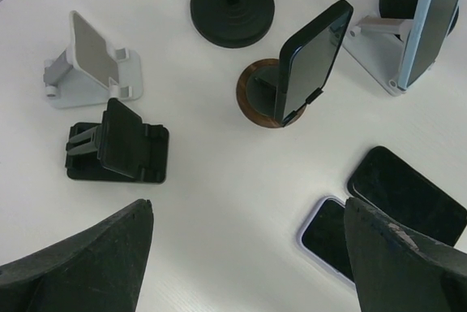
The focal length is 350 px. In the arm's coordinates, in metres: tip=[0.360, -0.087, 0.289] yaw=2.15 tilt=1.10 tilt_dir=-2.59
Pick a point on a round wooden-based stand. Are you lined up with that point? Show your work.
Round wooden-based stand: pixel (257, 95)
Where the gripper would land if lowered vertically: (239, 228)
Error right in the image: about 0.024 m
Error up in the image: about 0.164 m
Image right, in the arm's axes = (cos(yaw), sin(yaw)) = (cos(2.15), sin(2.15)) = (-0.547, 0.837)
Image up, in the arm's axes = (-sin(yaw), cos(yaw)) = (-0.837, -0.547)
Move = error right * image right + error up * image up = 0.024 * (-0.547, 0.837) + 0.164 * (-0.837, -0.547) = (-0.150, -0.070) m
Goal = tip + move = (0.360, -0.087) + (-0.150, -0.070) = (0.210, -0.157) m
Length of the move = sqrt((-0.150)^2 + (-0.070)^2) = 0.166 m
Lined up (within 0.02 m)? 0.166 >= 0.02, so no
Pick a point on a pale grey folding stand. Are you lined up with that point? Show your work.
Pale grey folding stand: pixel (93, 60)
Where the gripper would land if lowered vertically: (239, 228)
Error right in the image: about -0.156 m
Error up in the image: about 0.175 m
Image right, in the arm's axes = (cos(yaw), sin(yaw)) = (cos(2.15), sin(2.15)) = (-0.547, 0.837)
Image up, in the arm's axes = (-sin(yaw), cos(yaw)) = (-0.837, -0.547)
Move = error right * image right + error up * image up = -0.156 * (-0.547, 0.837) + 0.175 * (-0.837, -0.547) = (-0.061, -0.226) m
Goal = tip + move = (0.360, -0.087) + (-0.061, -0.226) = (0.299, -0.313) m
Length of the move = sqrt((-0.061)^2 + (-0.226)^2) = 0.234 m
Lined up (within 0.02 m)? 0.234 >= 0.02, so no
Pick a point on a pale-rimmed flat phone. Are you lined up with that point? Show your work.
Pale-rimmed flat phone: pixel (329, 235)
Where the gripper would land if lowered vertically: (239, 228)
Error right in the image: about 0.107 m
Error up in the image: about -0.009 m
Image right, in the arm's axes = (cos(yaw), sin(yaw)) = (cos(2.15), sin(2.15)) = (-0.547, 0.837)
Image up, in the arm's axes = (-sin(yaw), cos(yaw)) = (-0.837, -0.547)
Move = error right * image right + error up * image up = 0.107 * (-0.547, 0.837) + (-0.009) * (-0.837, -0.547) = (-0.051, 0.094) m
Goal = tip + move = (0.360, -0.087) + (-0.051, 0.094) = (0.309, 0.007) m
Length of the move = sqrt((-0.051)^2 + 0.094^2) = 0.107 m
Lined up (within 0.02 m)? 0.107 >= 0.02, so no
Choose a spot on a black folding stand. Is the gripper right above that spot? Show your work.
Black folding stand: pixel (117, 141)
Where the gripper would land if lowered vertically: (239, 228)
Error right in the image: about -0.119 m
Error up in the image: about 0.080 m
Image right, in the arm's axes = (cos(yaw), sin(yaw)) = (cos(2.15), sin(2.15)) = (-0.547, 0.837)
Image up, in the arm's axes = (-sin(yaw), cos(yaw)) = (-0.837, -0.547)
Move = error right * image right + error up * image up = -0.119 * (-0.547, 0.837) + 0.080 * (-0.837, -0.547) = (-0.002, -0.143) m
Goal = tip + move = (0.360, -0.087) + (-0.002, -0.143) = (0.358, -0.230) m
Length of the move = sqrt((-0.002)^2 + (-0.143)^2) = 0.143 m
Lined up (within 0.02 m)? 0.143 >= 0.02, so no
